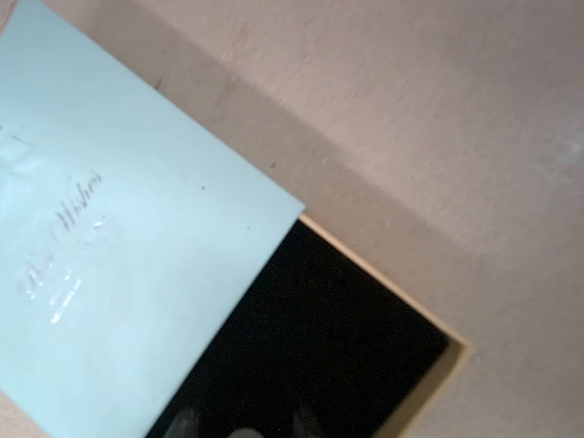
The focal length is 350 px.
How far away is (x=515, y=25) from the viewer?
12.1 centimetres

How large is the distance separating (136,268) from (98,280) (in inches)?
0.49

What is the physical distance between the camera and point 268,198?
0.092m

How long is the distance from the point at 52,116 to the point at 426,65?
0.116m

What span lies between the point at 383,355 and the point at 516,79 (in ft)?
0.296

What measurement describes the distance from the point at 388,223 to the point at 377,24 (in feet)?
0.198

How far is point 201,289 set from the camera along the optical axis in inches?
3.63

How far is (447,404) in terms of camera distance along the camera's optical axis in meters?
0.121

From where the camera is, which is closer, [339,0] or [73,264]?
[73,264]

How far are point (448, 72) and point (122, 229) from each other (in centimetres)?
11.1

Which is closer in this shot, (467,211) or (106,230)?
(106,230)

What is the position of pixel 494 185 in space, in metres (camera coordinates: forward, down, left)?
(0.121, -0.009, -0.063)

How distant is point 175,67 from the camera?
12.3 cm

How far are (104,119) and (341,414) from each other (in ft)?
0.370

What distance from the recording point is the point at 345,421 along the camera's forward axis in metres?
0.114

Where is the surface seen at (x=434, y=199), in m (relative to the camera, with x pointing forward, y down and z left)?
(0.121, -0.005, -0.045)

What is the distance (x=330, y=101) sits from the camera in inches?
4.79

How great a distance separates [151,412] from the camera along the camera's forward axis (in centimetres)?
9.1

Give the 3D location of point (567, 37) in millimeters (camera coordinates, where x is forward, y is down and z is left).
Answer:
(120, -50, -81)

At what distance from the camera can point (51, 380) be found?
0.092m
